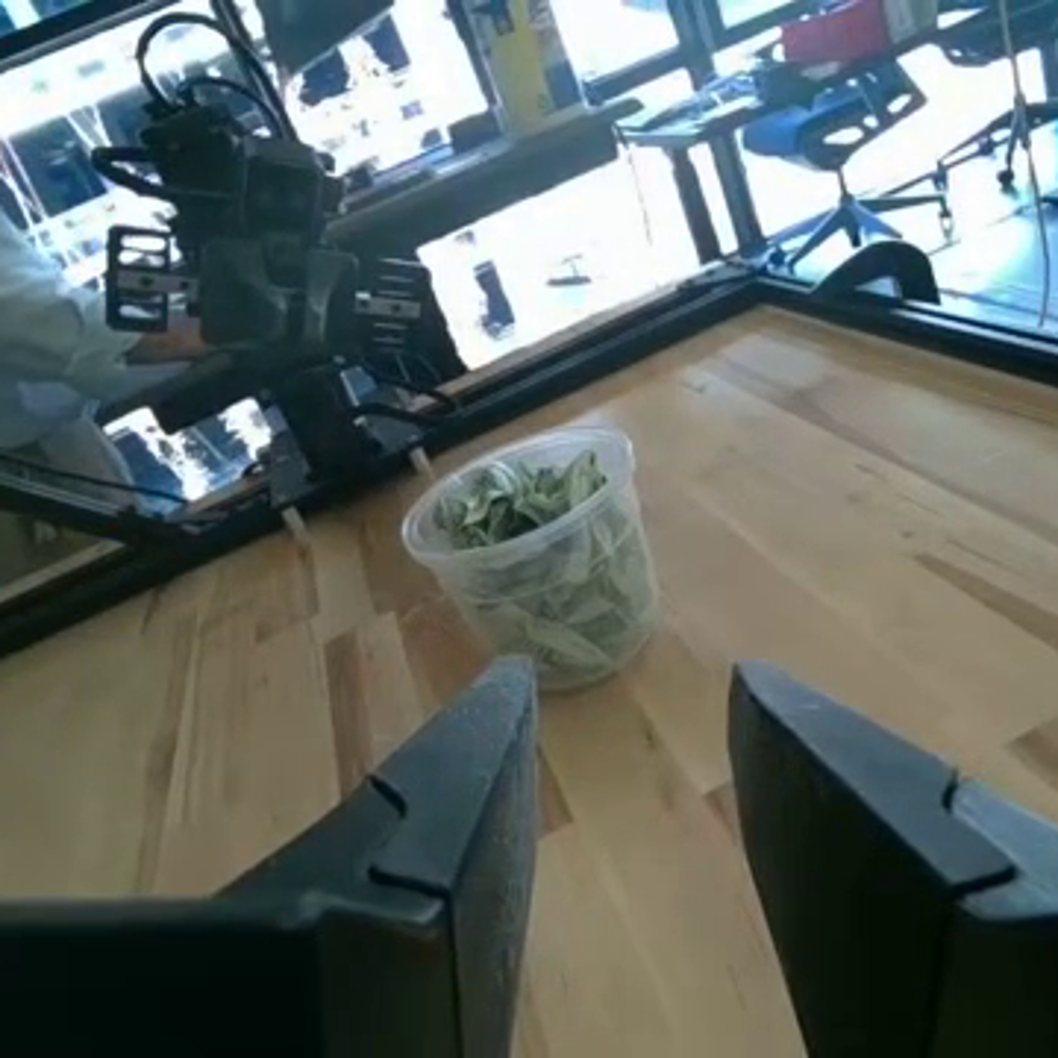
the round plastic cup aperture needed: 8.2 centimeters
